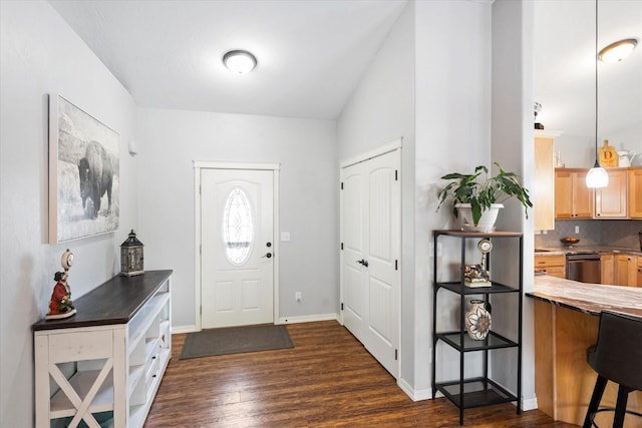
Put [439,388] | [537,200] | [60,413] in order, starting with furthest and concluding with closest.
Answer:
[537,200] → [439,388] → [60,413]

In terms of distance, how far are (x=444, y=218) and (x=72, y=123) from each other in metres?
2.73

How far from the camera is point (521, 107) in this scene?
2.45 m

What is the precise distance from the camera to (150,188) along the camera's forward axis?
3889 mm

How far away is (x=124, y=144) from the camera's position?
3.33 meters

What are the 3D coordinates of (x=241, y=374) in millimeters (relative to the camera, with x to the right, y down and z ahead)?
(-727, 1463, 2979)

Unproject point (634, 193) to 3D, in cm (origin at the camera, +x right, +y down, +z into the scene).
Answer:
(442, -28, 461)

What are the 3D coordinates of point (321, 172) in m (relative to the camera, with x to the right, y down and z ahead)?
(0.01, -0.56, 4.43)

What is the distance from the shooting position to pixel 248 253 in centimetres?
423

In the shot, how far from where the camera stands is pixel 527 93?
244 cm

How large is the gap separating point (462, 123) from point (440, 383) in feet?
6.91

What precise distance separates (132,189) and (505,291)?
3.74m

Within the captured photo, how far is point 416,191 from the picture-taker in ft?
8.42

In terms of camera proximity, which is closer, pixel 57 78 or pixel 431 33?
pixel 57 78

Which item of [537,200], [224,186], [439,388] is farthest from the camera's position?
[224,186]

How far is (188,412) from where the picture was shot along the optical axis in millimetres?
2410

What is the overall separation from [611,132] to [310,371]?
545 centimetres

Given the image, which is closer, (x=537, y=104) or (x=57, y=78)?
(x=57, y=78)

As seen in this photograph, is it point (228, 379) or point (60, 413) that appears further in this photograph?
point (228, 379)

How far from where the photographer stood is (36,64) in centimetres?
180

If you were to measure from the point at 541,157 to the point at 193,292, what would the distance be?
13.7 feet

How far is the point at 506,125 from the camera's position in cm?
258

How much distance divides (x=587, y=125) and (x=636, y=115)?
53 centimetres
